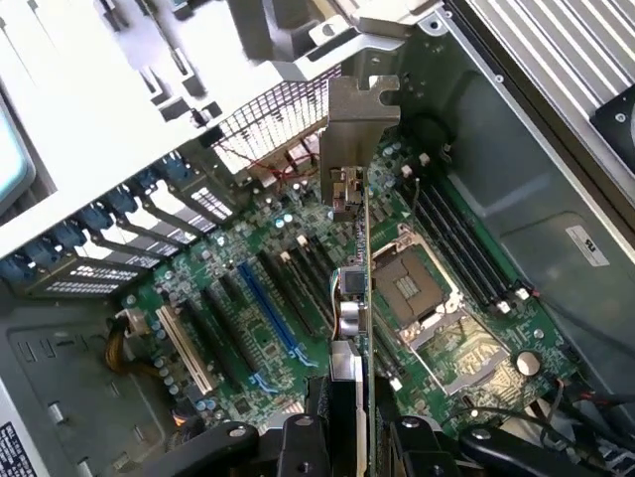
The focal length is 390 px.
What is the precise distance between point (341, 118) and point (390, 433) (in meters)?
0.087

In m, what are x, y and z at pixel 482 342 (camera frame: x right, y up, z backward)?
(0.148, -0.088, -0.347)

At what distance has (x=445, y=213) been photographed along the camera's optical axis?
363mm

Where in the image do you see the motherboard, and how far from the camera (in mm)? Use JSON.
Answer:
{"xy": [249, 339], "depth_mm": 356}

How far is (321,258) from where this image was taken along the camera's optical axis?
361mm

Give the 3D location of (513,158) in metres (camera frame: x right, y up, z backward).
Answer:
(0.130, 0.056, -0.256)

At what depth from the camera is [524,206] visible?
0.927 ft

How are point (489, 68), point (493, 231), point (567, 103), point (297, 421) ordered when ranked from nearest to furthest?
point (297, 421), point (489, 68), point (493, 231), point (567, 103)

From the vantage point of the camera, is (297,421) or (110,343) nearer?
(297,421)

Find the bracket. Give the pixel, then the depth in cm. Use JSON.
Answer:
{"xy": [359, 119], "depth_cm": 11.5}

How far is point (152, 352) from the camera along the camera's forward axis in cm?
35.8

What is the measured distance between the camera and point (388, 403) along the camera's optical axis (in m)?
0.113

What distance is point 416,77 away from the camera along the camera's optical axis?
298 millimetres

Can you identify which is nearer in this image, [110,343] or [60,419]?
[60,419]

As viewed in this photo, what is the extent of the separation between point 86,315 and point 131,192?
0.130 m

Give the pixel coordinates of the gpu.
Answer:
[366, 249]

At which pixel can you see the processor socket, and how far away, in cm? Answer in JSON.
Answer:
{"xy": [417, 288], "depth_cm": 35.6}

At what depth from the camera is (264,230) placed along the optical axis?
37.1 centimetres

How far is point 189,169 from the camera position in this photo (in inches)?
10.29

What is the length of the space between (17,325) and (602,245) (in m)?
0.367

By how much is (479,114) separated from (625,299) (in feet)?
0.489
